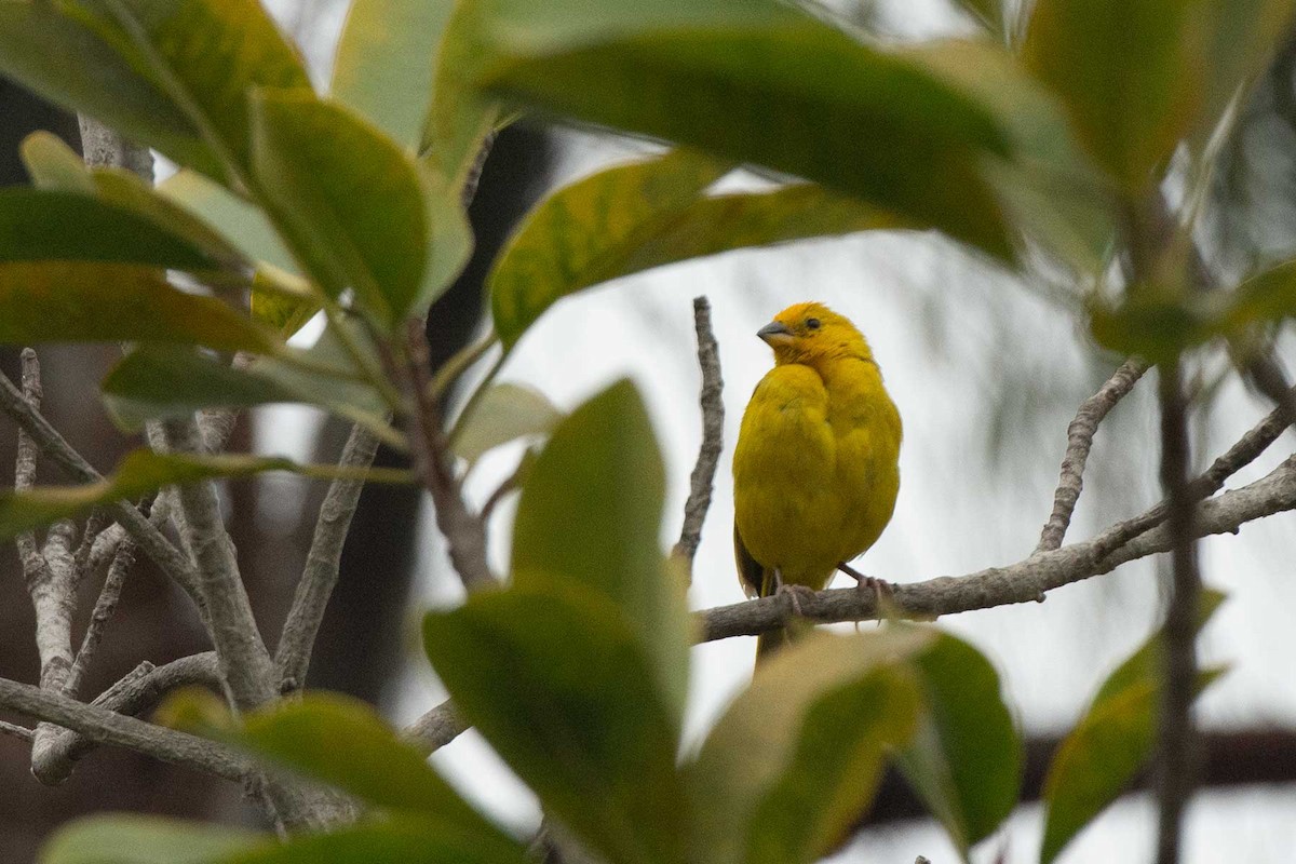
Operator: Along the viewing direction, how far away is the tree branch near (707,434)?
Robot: 73.2 centimeters
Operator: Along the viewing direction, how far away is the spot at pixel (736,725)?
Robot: 45.4 centimeters
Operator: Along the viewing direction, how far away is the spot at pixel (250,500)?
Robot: 108.9 centimeters
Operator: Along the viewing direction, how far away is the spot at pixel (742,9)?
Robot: 43.5 centimeters
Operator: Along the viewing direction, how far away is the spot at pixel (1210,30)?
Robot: 43.4 centimeters
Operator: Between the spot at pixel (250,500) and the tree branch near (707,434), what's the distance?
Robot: 41.6 centimeters
